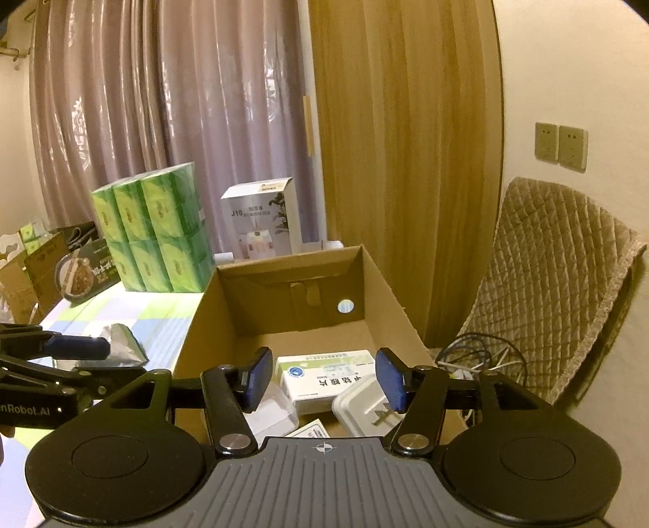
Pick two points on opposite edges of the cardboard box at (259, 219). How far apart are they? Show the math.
Actual span: about 15.1 cm
Opposite edges: (225, 224), (298, 214)
Span in the image = sqrt((298 - 225)^2 + (224 - 214)^2) = 74 px
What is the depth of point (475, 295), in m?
0.89
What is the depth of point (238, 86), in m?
1.23
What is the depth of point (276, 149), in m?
1.35
